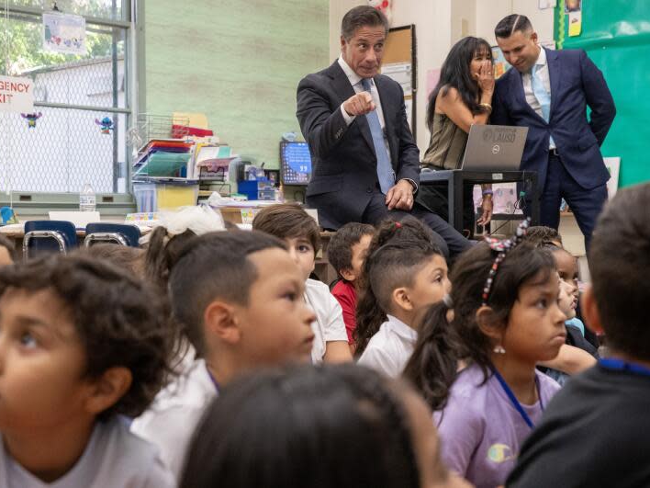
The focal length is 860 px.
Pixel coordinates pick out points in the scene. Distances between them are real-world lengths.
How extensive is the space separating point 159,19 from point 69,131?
1.12 metres

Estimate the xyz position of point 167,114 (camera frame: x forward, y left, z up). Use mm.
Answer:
(6535, 1200, 987)

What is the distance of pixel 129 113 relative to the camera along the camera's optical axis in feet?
21.0

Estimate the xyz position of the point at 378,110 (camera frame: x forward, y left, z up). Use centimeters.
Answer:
(370, -23, 57)

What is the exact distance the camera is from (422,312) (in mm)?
2085

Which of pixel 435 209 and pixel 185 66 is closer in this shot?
pixel 435 209

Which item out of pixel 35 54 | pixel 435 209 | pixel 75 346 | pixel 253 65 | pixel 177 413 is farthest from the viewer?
pixel 253 65

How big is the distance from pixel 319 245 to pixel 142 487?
167 centimetres

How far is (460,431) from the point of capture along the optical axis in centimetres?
150

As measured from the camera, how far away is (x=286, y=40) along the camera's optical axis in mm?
7229

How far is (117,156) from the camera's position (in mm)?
6394

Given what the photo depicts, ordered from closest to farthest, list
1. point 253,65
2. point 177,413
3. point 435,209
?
1. point 177,413
2. point 435,209
3. point 253,65

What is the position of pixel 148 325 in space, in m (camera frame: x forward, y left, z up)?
(1.13, 0.23, -0.11)

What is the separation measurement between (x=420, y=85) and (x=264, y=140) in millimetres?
1368

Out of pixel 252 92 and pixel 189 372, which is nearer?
pixel 189 372

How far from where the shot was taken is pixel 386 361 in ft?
7.13

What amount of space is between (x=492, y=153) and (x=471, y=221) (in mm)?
359

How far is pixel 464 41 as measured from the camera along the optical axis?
413 centimetres

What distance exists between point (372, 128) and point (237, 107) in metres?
3.47

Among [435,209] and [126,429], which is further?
[435,209]

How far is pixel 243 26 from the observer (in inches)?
275

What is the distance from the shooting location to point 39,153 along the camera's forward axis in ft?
19.7

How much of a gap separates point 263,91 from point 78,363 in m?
6.19
